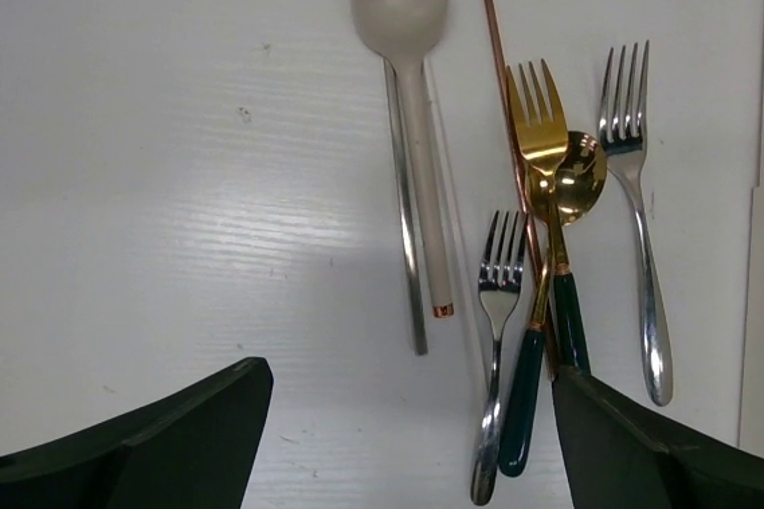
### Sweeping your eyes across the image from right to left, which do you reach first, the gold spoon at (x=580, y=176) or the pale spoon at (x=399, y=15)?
the gold spoon

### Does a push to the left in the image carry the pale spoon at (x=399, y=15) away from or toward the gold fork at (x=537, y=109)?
away from

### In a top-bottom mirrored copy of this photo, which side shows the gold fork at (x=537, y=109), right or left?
right

